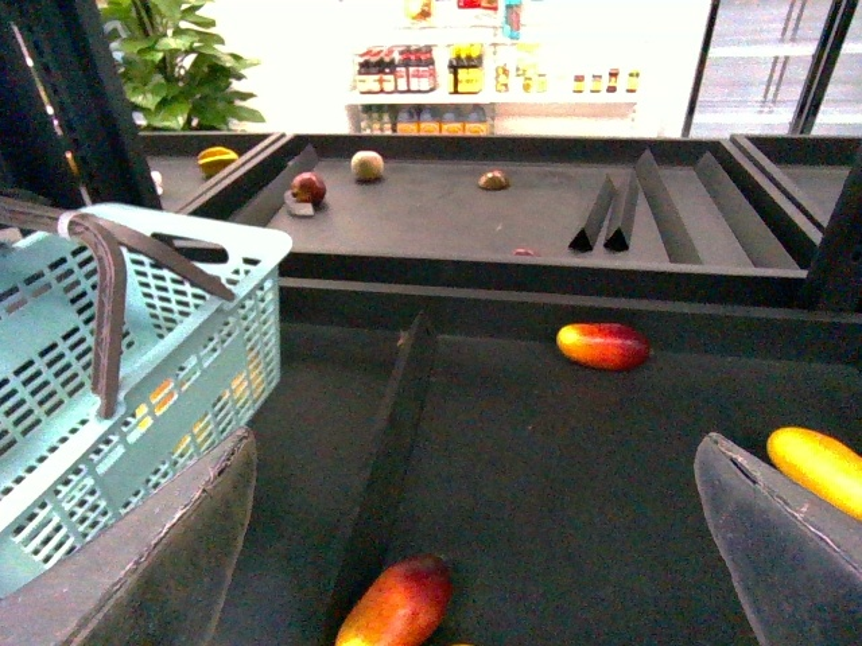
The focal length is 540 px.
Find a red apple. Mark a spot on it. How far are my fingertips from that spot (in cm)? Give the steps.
Where the fingertips would meet: at (473, 450), depth ≈ 10.0 cm
Red apple: at (306, 187), depth ≈ 126.8 cm
Forward = object depth - fingertip depth = 126.8 - 10.0 = 116.8 cm
Right of the fingertips ≈ -30.4 cm
Down from the fingertips ≈ -35.9 cm
Total distance = √(forward² + right² + down²) = √(116.8² + (-30.4)² + (-35.9)²) = 125.9 cm
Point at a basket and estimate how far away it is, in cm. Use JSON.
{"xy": [202, 364], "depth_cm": 45.1}
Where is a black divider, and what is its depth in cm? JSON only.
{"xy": [761, 248], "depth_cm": 99.3}
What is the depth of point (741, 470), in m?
0.087
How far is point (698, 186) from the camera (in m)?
1.339
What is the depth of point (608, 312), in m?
0.770
